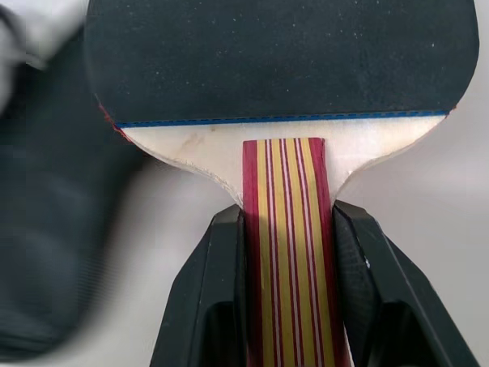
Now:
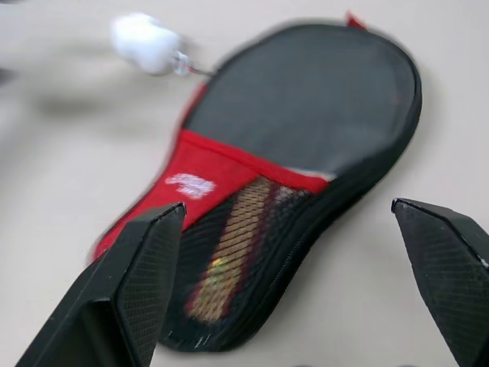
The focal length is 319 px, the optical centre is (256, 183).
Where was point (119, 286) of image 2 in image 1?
on the gripper
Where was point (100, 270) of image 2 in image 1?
on the gripper
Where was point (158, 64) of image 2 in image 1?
out of view
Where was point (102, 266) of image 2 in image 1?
on the gripper
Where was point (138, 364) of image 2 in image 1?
on the gripper
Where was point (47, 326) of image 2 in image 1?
on the gripper
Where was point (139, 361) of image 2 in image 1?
on the gripper
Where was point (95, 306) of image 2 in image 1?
on the gripper
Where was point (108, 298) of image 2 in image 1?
on the gripper
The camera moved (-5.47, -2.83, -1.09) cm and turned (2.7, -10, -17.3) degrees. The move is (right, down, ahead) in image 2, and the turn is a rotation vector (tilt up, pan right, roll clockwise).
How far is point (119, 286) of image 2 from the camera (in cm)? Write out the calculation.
Same point in image 1: it moves with the camera, so can't triangulate
Estimated depth ≈ 6.1 cm
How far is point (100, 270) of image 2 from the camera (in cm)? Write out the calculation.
Same point in image 1: it moves with the camera, so can't triangulate
Estimated depth ≈ 6.4 cm
